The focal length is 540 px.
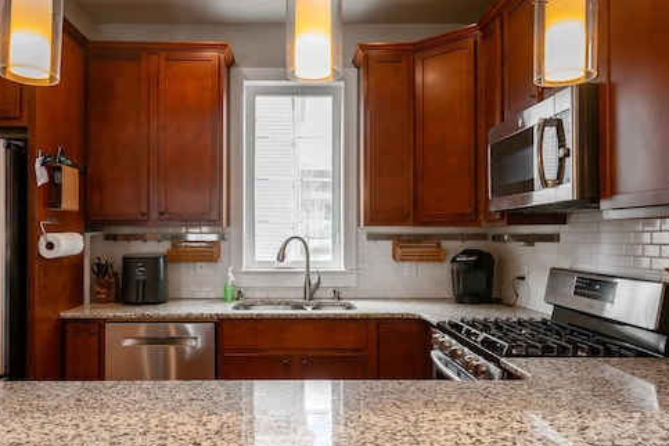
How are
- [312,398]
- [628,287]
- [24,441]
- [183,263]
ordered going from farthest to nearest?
[183,263] > [628,287] > [312,398] > [24,441]

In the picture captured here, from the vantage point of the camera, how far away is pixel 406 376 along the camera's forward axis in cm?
297

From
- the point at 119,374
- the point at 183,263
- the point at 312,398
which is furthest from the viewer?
the point at 183,263

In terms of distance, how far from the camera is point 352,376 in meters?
2.99

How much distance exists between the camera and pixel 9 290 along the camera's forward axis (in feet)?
8.40

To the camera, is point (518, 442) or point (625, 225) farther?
point (625, 225)

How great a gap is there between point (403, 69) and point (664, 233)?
1.81 metres

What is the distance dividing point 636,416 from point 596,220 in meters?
1.46

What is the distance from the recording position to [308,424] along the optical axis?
107cm

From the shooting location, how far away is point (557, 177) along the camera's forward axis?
6.81 feet

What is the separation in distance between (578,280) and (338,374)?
51.8 inches

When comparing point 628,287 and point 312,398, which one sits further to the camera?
point 628,287

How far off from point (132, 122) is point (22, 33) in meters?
2.38

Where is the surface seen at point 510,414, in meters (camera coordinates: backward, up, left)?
(-1.15, -0.41, -0.37)

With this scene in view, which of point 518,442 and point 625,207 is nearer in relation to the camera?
point 518,442

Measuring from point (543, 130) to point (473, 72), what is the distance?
3.69ft

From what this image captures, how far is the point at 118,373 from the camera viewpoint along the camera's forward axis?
2.90 meters

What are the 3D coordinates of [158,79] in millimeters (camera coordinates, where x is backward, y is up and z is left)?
(-3276, 876, 1077)

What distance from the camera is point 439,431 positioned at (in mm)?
1031

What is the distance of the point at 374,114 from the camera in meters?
3.35

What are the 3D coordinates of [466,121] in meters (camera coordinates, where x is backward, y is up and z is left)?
(-3.15, 0.58, -0.75)

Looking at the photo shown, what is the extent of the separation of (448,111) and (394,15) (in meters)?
0.85

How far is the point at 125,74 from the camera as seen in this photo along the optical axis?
3.27 m
